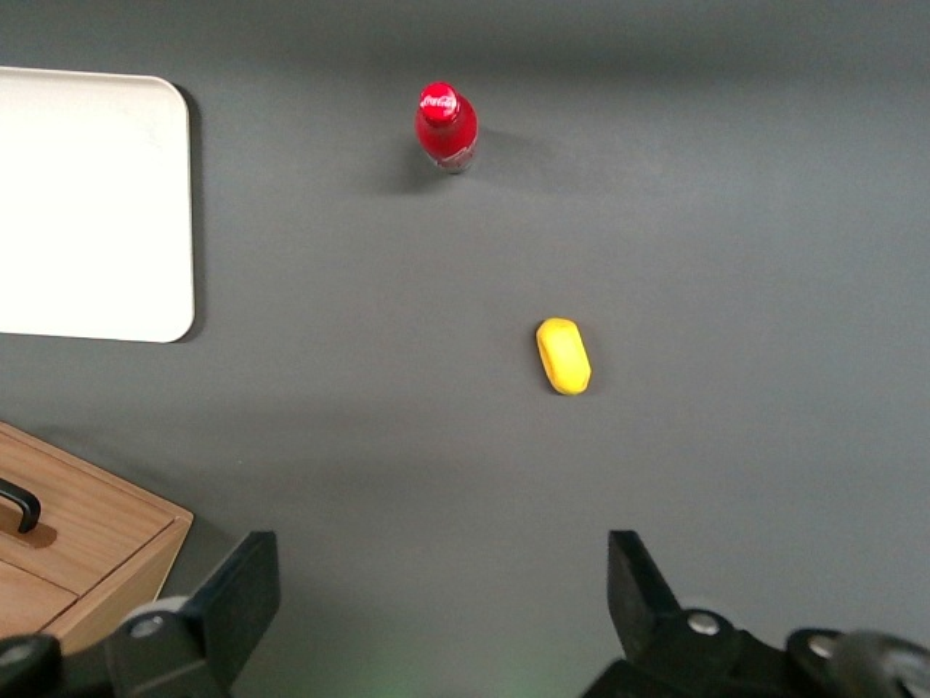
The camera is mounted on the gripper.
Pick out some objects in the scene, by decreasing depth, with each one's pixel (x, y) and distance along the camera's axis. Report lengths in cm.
white tray: [96, 234]; 58.4 cm
yellow object: [564, 358]; 56.1 cm
wooden drawer box: [100, 547]; 53.3 cm
red bottle: [446, 124]; 40.5 cm

